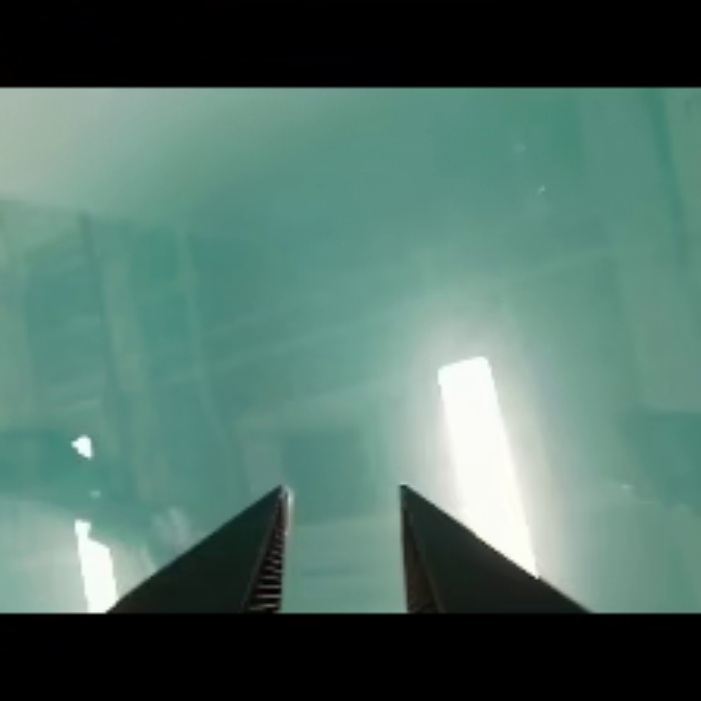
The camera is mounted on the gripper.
In the real scene, point 586,111 and point 236,555 are separated by 24.5 cm, point to point.
The camera sees point 583,561 at a depth of 30.1 cm.
In this image, the depth of point 536,298 is roughly 30.7 cm.
Point 586,111 is at a depth of 29.5 cm.
